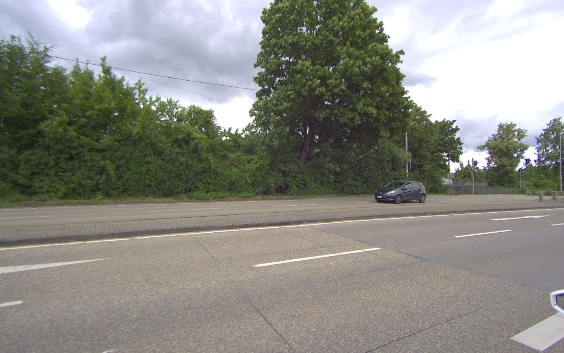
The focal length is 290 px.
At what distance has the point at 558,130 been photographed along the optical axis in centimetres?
5270

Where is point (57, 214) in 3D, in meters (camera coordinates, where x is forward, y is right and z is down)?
(10.32, -8.11, 1.21)

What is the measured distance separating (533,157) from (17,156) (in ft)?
224

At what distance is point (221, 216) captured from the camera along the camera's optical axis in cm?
979

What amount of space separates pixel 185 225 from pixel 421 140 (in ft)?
93.6

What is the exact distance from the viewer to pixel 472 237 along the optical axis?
7553 millimetres

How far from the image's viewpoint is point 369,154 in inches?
1068

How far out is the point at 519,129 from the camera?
42863 mm

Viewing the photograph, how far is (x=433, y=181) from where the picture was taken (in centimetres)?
3168

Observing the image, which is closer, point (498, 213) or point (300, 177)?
point (498, 213)

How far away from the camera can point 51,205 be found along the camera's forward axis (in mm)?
12693

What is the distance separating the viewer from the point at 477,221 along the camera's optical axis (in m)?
10.6

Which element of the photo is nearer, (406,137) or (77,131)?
(77,131)

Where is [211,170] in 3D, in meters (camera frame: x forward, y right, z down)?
(18.43, -4.60, -0.49)

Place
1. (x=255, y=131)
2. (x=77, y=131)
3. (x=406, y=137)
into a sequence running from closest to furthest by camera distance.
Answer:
(x=77, y=131) < (x=255, y=131) < (x=406, y=137)

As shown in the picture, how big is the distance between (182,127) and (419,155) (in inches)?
964

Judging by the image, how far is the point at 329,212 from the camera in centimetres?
1113

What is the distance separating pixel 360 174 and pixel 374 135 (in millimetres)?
4071

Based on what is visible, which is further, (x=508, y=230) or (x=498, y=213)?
(x=498, y=213)

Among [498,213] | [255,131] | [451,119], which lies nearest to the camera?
[498,213]

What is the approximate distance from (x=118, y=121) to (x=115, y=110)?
1120 mm

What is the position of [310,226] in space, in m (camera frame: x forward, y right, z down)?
(8.76, 0.81, 1.39)

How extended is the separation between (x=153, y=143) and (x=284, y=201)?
8188 millimetres
